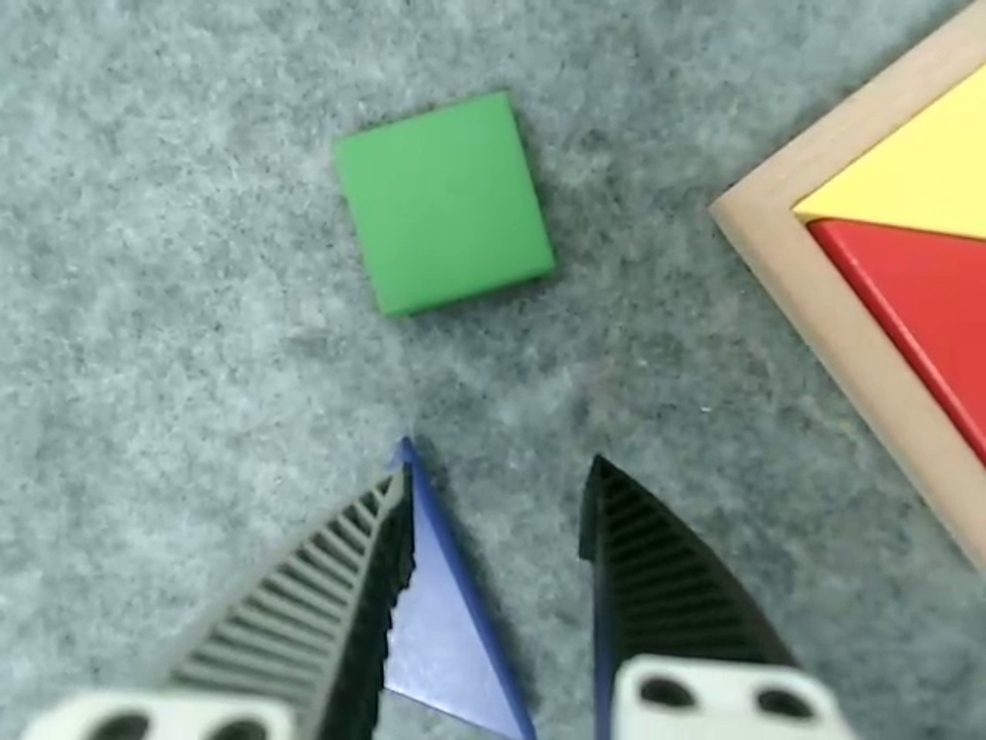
**Suppose you stand behind the camera facing the same way. Which shoulder, right or left, is the yellow triangle at (922,178) closer to?
A. right
B. left**
A

**Compared with the green square, which side edge of the frame is the yellow triangle at (922,178) farther from, left or right?
A. right
B. left**
B

**If you index the photo as a matrix with rows counted from the top, does the green square sit in an earlier row than the blue triangle at (447,663)?
A. yes
B. no**
A

